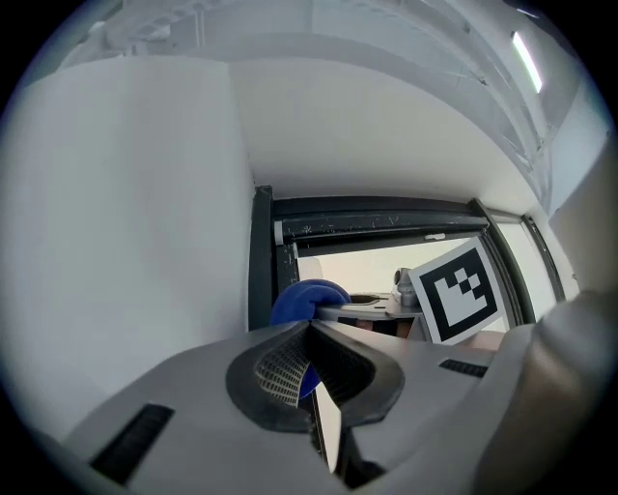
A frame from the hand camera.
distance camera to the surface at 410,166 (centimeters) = 31.2
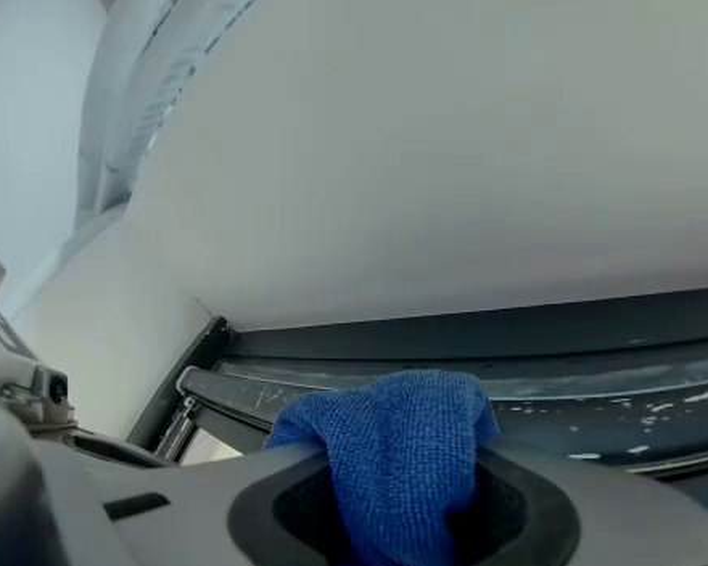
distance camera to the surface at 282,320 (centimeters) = 35.8
